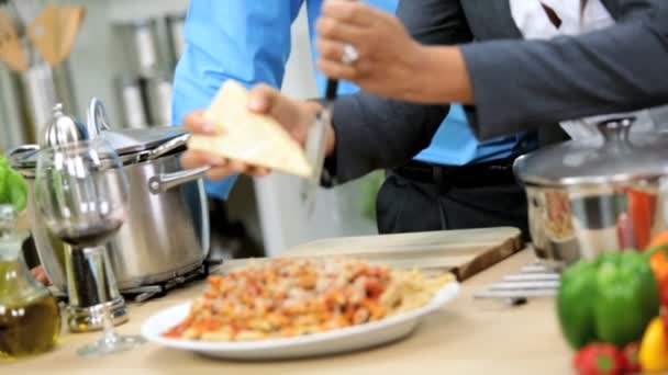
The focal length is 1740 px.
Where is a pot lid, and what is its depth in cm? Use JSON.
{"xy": [102, 131], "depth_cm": 226.4}
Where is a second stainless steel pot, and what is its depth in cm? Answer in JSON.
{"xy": [151, 209], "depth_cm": 220.1}
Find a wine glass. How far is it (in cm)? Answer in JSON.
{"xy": [86, 211], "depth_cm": 199.9}
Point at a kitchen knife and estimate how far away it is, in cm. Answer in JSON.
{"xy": [318, 148], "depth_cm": 189.9}
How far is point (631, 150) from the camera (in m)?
1.850
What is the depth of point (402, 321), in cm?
179.1
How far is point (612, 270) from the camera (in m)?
1.637
